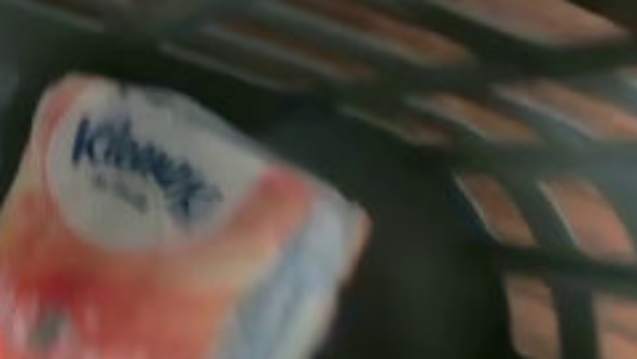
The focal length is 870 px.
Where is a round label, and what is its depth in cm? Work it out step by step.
Location: (149, 174)
Opposite edges: (100, 243), (182, 113)
Apparent span = sqrt((182 - 100)**2 + (243 - 113)**2) = 154 px
Physical span ~ 2.4 cm
Distance from the camera = focal length * physical span / apparent span = 870 * 2.4 / 154 = 13.6 cm
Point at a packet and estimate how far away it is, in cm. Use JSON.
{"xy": [139, 325], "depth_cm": 13.0}
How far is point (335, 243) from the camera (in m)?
0.13
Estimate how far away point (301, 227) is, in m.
0.13
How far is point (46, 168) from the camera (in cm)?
14.1
